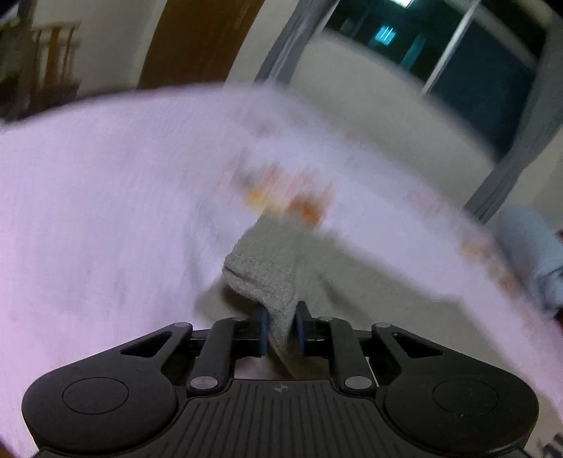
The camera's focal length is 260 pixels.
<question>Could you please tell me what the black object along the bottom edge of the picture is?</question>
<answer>A two-fingered robot gripper</answer>
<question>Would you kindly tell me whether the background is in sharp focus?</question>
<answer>No, it's blurry.</answer>
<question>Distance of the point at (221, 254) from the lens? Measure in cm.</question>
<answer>22.9 cm</answer>
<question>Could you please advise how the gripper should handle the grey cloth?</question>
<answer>Pinch a raised fold gently between the fingers and lift it slowly so it doesn't snag or slip.</answer>
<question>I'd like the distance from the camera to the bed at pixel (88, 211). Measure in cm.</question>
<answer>18.5 cm</answer>
